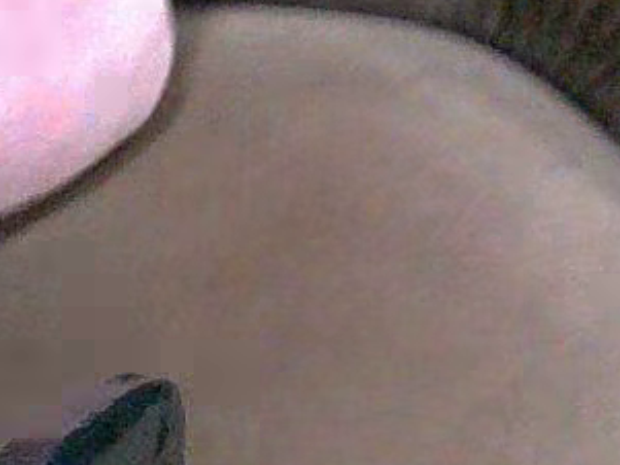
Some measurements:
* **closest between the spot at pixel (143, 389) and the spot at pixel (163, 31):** the spot at pixel (143, 389)
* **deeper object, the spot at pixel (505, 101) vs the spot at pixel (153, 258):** the spot at pixel (505, 101)
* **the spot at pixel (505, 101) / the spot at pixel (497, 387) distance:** 26.6 cm
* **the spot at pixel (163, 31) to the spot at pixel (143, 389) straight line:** 39.8 cm
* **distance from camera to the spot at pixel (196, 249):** 44.5 cm
